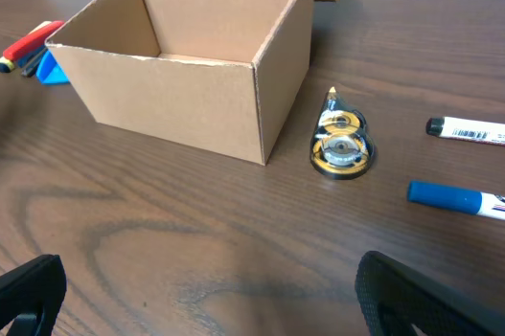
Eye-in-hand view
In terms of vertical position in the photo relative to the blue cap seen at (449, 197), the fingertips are further down.
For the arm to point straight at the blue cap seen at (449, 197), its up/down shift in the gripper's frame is 33 mm down.
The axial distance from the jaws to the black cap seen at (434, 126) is 157 mm.
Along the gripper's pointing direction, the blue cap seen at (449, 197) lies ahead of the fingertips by 102 mm.
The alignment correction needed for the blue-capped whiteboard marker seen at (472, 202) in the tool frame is 169 mm to the right and 33 mm down.
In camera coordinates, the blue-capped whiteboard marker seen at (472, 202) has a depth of 196 mm.
